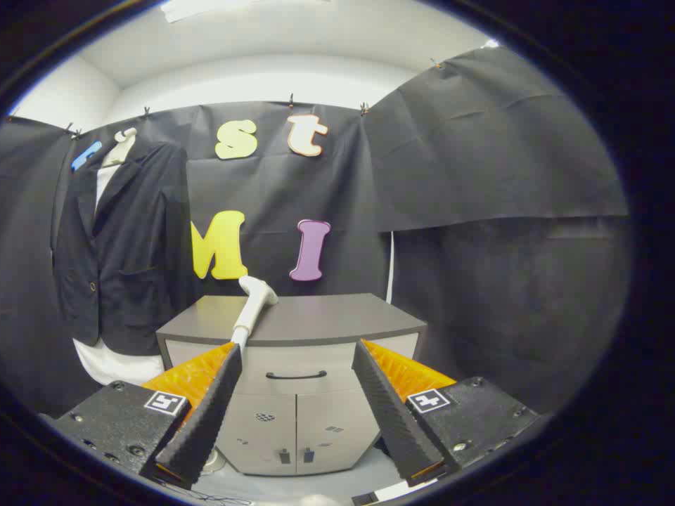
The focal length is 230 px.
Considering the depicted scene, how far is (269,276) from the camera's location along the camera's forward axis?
0.93 m

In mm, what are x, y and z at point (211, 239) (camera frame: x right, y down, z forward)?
(-504, -67, 817)

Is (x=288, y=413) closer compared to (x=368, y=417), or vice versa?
(x=288, y=413)

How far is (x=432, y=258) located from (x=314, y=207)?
1.771 feet

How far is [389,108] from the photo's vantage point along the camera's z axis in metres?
0.77

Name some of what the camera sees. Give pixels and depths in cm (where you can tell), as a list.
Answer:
- grey cabinet [293,407]: 37.6 cm
- white shirt [119,362]
- white garment steamer [254,303]: 41.3 cm

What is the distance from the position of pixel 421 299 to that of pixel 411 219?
0.35 metres

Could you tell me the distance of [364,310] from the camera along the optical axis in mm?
538

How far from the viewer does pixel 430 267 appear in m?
0.80

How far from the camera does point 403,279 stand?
940 millimetres

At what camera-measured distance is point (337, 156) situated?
96.6 cm

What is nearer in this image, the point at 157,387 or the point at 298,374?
the point at 157,387

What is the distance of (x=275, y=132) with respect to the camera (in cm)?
88.8

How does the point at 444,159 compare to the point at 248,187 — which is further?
the point at 248,187

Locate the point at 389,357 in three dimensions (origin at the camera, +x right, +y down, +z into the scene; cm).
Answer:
(3.4, 7.0, 11.9)

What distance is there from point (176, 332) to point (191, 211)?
68.4 cm

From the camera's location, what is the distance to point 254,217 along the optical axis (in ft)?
2.89

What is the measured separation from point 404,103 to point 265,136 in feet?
2.12
